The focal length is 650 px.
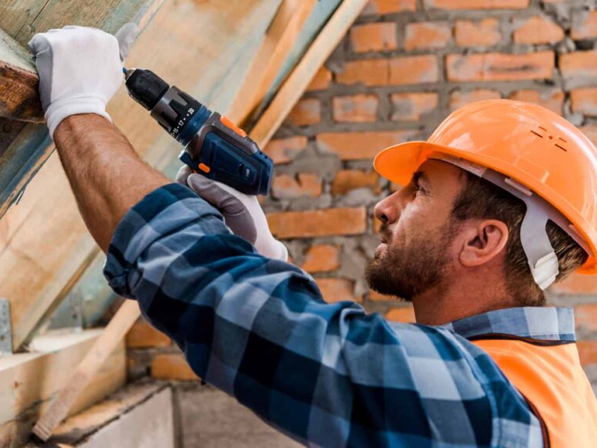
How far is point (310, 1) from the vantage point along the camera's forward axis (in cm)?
143

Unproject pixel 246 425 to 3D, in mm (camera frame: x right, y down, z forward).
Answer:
(-153, 595, 1930)

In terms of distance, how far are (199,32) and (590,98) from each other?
1174mm

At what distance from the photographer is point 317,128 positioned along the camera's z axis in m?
1.91

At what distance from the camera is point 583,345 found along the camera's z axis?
185 cm

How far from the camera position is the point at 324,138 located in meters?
1.91

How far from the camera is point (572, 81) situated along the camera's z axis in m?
1.86

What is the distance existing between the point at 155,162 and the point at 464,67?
919 mm

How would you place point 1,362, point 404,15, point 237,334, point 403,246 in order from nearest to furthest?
point 237,334 < point 403,246 < point 1,362 < point 404,15

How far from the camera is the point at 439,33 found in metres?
1.86

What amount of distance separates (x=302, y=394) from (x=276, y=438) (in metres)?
1.35

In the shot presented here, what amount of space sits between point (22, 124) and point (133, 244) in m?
0.21

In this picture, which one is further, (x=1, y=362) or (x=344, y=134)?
(x=344, y=134)

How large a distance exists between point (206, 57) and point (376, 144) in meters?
0.67

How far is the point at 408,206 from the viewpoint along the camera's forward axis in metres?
1.04

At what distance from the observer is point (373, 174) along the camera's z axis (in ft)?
6.21

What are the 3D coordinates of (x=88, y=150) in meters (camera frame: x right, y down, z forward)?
(-0.22, -0.08, 0.70)

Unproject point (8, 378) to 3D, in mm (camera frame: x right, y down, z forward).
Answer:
(-544, 290, 1234)

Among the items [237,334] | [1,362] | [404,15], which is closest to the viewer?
[237,334]

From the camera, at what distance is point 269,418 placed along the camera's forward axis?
0.66m

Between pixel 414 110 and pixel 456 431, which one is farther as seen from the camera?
pixel 414 110

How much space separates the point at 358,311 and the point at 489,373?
158 mm
